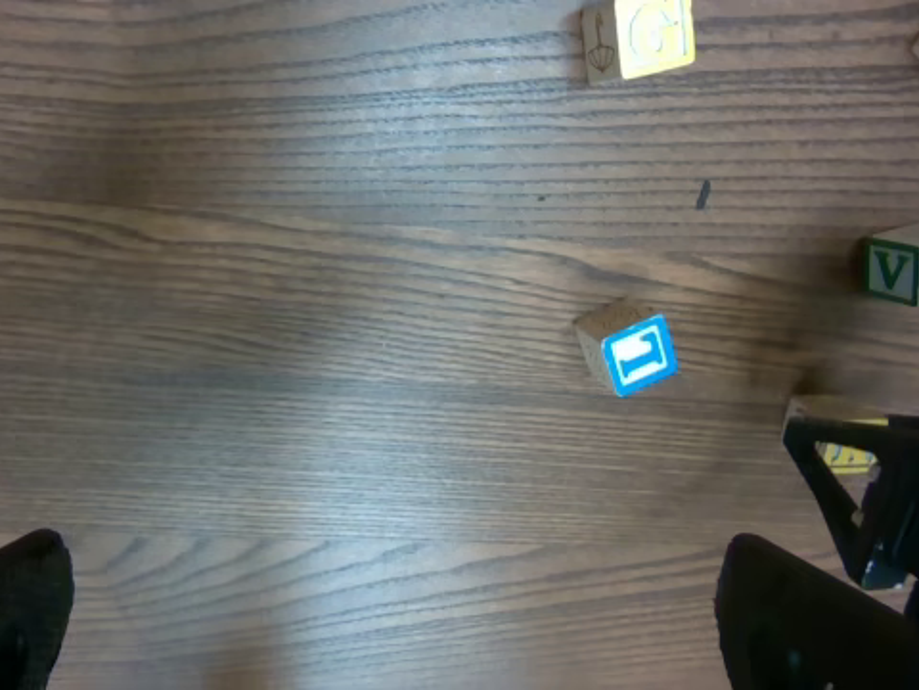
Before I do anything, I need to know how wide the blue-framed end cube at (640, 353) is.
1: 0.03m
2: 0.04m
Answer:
1
